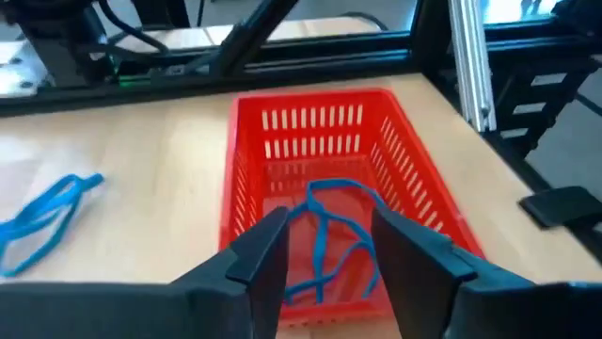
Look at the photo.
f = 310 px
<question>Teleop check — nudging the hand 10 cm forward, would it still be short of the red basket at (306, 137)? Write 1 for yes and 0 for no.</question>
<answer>1</answer>
